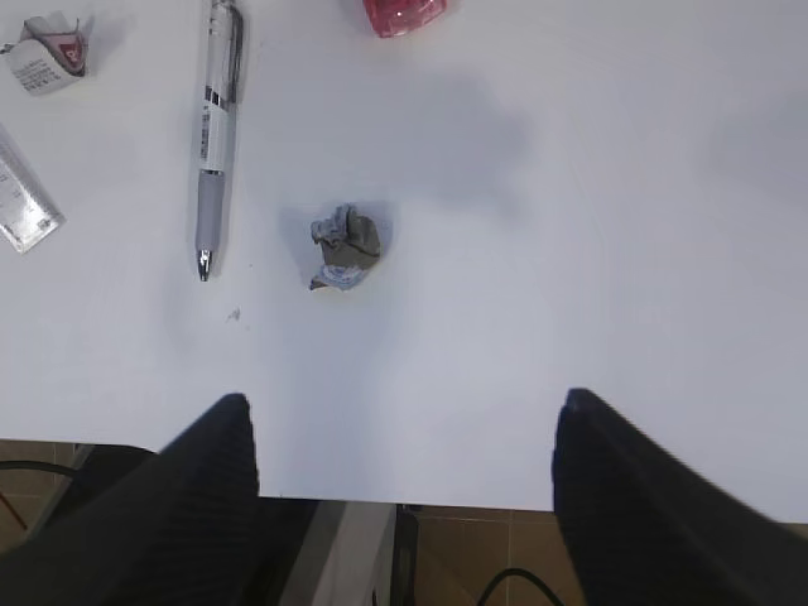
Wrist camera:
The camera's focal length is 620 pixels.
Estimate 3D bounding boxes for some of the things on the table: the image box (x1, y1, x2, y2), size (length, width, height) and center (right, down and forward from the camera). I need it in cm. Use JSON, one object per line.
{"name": "crumpled gray paper", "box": [309, 205, 381, 290], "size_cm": [4.2, 3.2, 3.0], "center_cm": [-2.8, -2.6, 30.2]}

